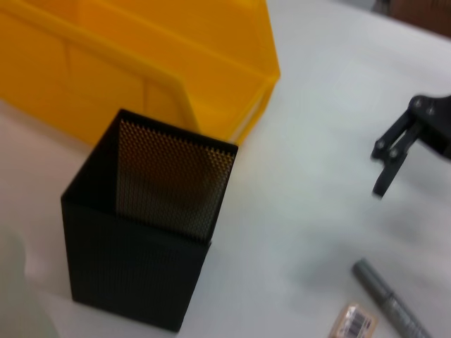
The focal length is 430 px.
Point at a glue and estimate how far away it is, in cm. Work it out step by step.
Pixel: (392, 303)
Endpoints: (381, 310), (397, 296)
Apparent size = √((397 − 381)² + (310 − 296)²) = 21 px
Real size ≈ 1.5 cm
Depth = focal length × real size ÷ apparent size = 430 × 1.5 ÷ 21 = 30.7 cm
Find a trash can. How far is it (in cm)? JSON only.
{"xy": [141, 63], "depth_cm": 26.3}
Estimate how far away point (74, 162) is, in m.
0.35
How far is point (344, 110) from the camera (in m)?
0.48
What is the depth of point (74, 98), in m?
0.33
